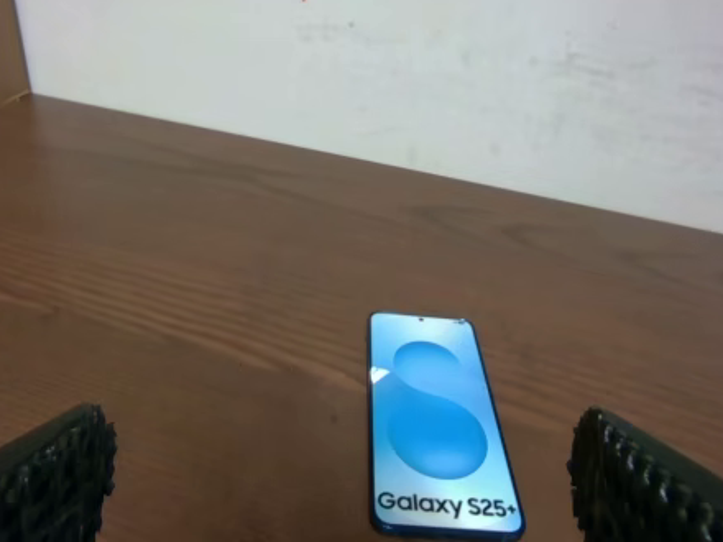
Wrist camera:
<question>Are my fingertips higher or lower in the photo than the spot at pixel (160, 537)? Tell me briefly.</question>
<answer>The fingertips are higher in the photo.</answer>
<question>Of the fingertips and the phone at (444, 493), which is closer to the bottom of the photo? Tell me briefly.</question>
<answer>The phone at (444, 493) is closer to the bottom edge than the fingertips.</answer>
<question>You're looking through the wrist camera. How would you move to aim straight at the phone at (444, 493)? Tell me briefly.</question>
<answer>Move 0.049m to the right and 0.153m down.</answer>
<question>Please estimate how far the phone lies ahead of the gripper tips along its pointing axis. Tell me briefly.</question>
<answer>Around 0.112m to go.</answer>
